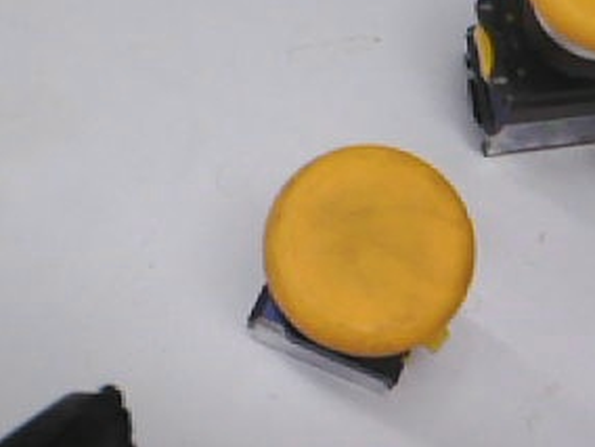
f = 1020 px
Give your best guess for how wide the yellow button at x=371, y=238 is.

I'd put it at 3.7 centimetres.

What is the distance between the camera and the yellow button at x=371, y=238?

18.3 centimetres from the camera.

